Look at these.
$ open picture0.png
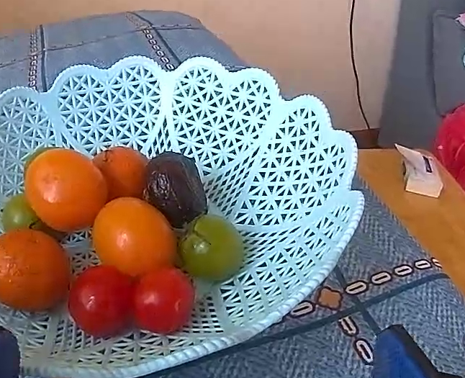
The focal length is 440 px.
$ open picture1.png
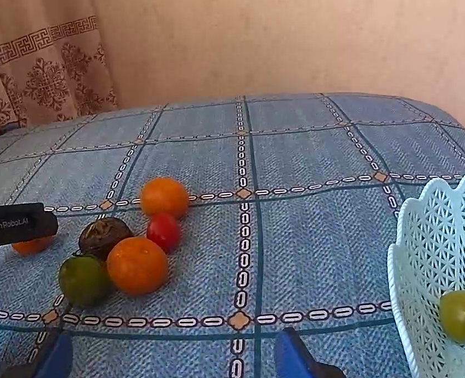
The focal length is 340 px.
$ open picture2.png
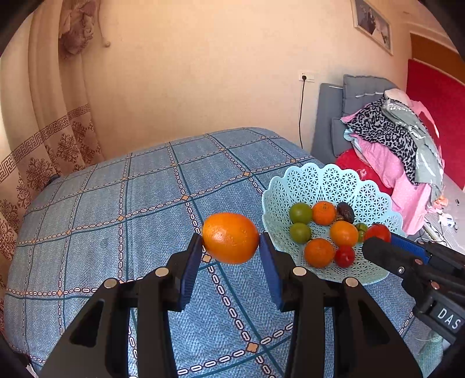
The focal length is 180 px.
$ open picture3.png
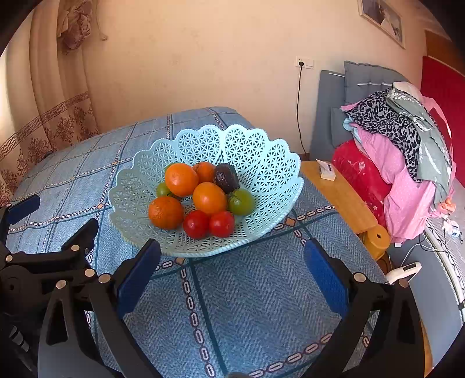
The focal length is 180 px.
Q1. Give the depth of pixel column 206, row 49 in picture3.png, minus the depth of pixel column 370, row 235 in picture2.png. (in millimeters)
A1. 758 mm

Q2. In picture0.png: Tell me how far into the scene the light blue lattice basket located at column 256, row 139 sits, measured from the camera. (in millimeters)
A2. 250 mm

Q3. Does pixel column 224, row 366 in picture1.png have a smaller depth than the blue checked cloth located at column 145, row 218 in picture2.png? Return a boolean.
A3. True

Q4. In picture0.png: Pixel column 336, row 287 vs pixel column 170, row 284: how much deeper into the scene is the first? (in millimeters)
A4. 39 mm

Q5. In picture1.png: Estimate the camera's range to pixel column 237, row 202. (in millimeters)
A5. 289 mm

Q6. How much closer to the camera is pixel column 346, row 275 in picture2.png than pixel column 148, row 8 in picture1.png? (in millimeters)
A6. 829 mm

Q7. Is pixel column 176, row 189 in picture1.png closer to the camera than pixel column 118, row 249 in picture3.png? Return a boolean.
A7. False

